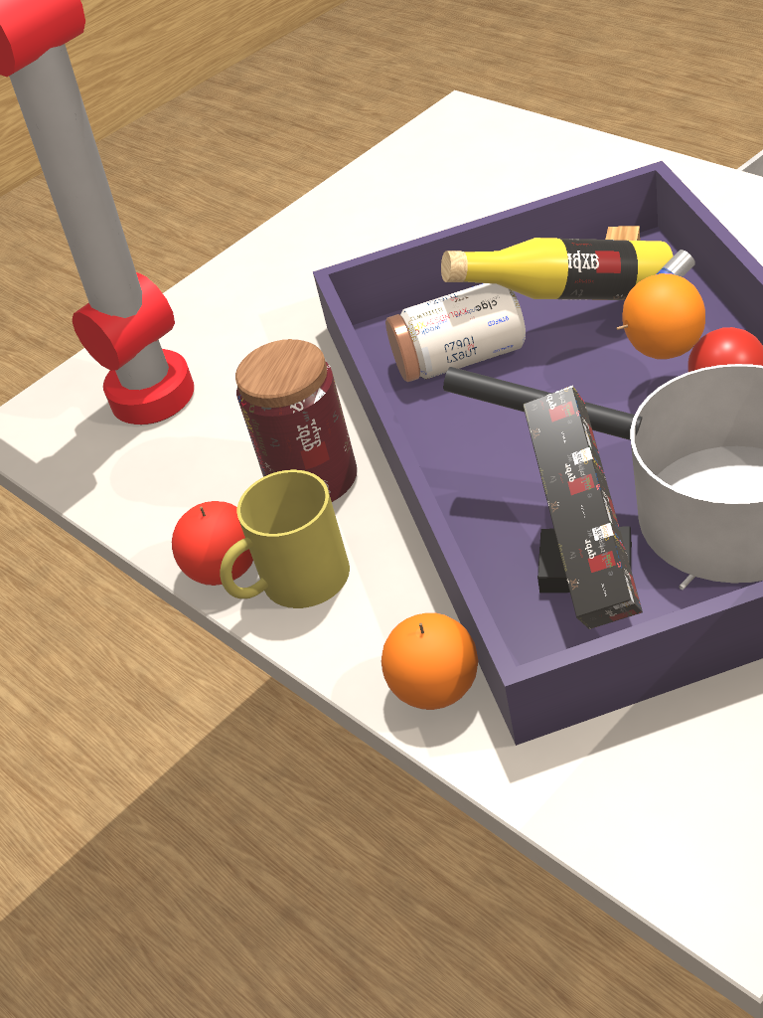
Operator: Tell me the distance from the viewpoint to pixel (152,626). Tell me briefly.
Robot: Approximately 2.3 metres.
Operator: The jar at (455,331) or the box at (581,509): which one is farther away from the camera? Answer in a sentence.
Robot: The jar, it's more distant.
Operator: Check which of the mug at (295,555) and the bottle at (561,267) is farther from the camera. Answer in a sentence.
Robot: It would be the bottle.
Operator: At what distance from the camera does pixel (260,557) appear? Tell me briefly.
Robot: Estimated at 1.1 metres.
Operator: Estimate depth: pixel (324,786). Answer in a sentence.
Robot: Pixel (324,786) sits about 2.0 metres away.
